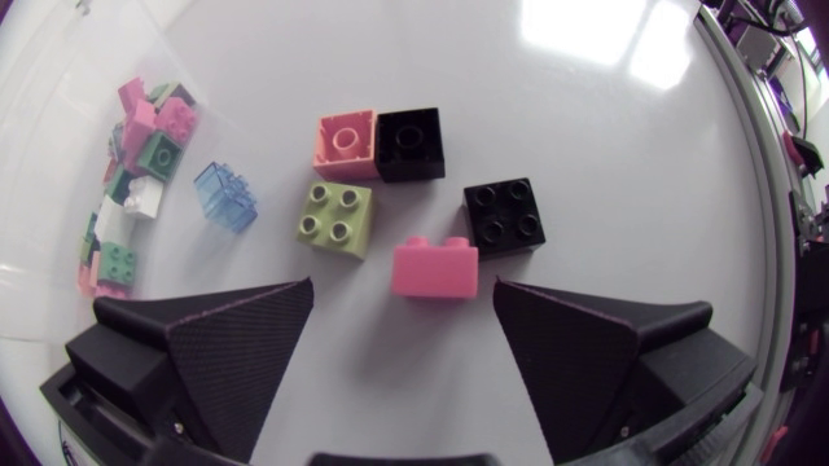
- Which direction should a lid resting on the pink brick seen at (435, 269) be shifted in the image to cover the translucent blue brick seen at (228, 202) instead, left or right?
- Left
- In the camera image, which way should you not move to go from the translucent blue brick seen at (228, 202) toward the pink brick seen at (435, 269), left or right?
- Left
